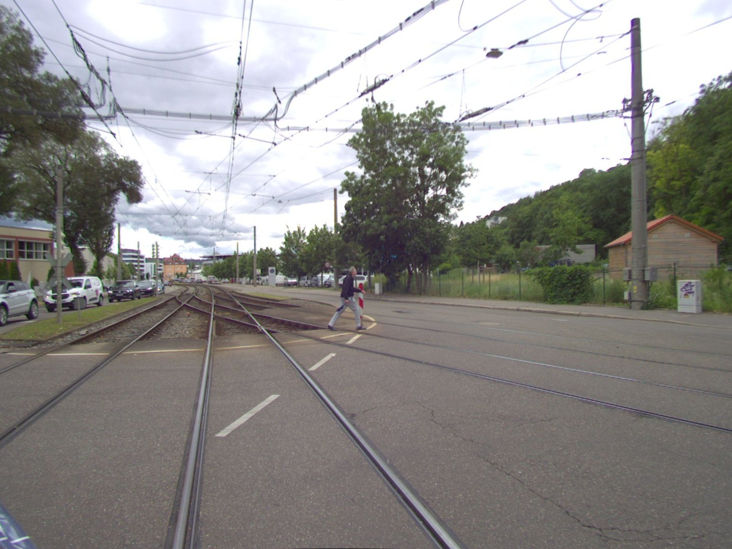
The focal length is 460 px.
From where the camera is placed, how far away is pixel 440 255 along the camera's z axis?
33544mm

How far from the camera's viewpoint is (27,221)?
128ft

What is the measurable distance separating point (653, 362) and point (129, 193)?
45.3 meters

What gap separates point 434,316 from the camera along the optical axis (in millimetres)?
16089

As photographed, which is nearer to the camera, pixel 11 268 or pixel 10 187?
pixel 10 187

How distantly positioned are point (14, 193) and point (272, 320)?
19.2 m

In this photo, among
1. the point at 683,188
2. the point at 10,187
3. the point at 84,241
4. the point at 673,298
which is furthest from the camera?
the point at 683,188

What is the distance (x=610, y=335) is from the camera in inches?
417

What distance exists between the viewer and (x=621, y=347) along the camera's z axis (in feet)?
29.1

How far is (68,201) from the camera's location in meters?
43.8

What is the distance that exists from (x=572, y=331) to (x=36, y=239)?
53628mm

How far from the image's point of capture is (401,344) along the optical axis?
9.68m

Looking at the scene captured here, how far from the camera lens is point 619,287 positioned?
20.3 metres

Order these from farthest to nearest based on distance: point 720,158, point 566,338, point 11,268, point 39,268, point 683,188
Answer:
point 683,188
point 720,158
point 39,268
point 11,268
point 566,338

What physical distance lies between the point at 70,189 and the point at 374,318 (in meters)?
43.4

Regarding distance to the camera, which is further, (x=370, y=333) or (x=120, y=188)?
(x=120, y=188)

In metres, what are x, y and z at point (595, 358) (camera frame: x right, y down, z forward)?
(3.79, 1.35, 7.72)

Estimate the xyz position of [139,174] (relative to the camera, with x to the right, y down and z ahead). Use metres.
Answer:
(-22.20, -9.50, 43.65)

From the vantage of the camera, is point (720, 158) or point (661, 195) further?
point (661, 195)

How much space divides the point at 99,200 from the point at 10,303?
89.1ft

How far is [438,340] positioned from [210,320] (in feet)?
35.3

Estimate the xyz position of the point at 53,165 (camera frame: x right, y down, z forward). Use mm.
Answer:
(-27295, -9288, 38635)

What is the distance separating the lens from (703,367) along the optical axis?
692cm
